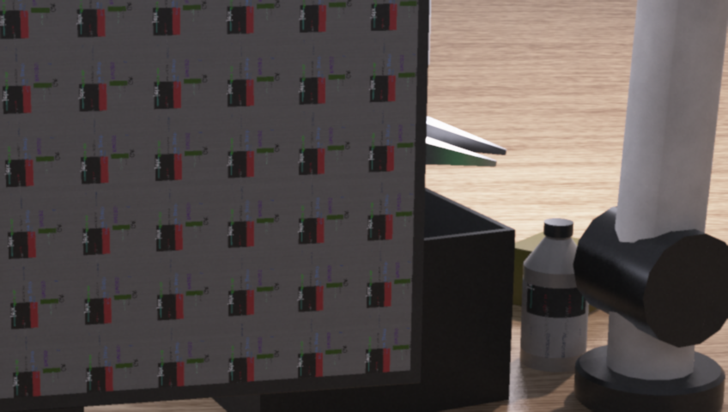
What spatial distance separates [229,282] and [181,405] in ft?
1.15

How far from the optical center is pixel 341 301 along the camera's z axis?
1365mm

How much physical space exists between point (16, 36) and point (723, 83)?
7.597 feet

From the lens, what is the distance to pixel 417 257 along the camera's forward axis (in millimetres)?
1371

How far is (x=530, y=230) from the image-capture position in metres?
2.29

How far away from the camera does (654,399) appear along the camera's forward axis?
161.7 centimetres

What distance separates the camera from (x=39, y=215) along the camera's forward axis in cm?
129.1

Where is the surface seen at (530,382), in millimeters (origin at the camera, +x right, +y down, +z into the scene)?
(165, 175, 1734)

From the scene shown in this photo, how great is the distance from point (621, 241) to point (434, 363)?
0.686 ft

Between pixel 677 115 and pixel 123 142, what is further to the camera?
pixel 677 115

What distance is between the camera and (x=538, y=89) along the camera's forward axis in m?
3.28

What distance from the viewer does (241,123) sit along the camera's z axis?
1311mm

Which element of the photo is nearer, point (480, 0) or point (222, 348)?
point (222, 348)

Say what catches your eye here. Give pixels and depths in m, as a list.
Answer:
- bottle (553, 303): 1.747 m

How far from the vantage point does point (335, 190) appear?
1.34 metres

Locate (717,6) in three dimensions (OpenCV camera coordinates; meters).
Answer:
(0.317, -0.179, 1.570)

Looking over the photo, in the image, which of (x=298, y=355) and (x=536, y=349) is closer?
(x=298, y=355)
